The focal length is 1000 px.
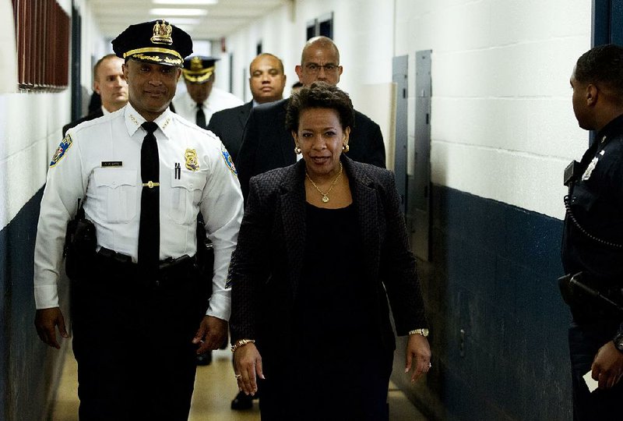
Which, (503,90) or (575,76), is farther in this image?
(503,90)

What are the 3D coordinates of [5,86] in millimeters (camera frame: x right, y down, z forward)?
(-793, -320, 2596)

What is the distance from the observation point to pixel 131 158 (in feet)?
10.7

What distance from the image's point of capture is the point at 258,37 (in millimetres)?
15164

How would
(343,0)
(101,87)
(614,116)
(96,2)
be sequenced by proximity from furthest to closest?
(96,2), (343,0), (101,87), (614,116)

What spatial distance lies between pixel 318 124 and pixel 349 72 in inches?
189

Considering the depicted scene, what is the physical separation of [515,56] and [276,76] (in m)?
2.46

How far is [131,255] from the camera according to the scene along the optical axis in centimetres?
319

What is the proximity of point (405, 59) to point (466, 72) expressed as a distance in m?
1.12

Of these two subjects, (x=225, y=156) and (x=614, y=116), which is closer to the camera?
(x=614, y=116)

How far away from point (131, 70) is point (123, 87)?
227 centimetres

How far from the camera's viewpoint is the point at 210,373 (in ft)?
20.0

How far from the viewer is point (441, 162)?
205 inches

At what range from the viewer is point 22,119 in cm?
398

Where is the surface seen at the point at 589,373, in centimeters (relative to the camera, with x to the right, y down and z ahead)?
(77, 45, 275)

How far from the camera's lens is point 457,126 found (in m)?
4.91

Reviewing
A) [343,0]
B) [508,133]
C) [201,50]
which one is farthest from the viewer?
[201,50]

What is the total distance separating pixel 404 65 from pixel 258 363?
3174 millimetres

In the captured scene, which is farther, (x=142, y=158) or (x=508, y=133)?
(x=508, y=133)

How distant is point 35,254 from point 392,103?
3.08 meters

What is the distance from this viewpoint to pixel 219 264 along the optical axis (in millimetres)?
3416

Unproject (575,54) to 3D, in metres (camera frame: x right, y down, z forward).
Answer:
(0.92, -0.54, 3.47)

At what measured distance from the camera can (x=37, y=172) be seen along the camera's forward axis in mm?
4734
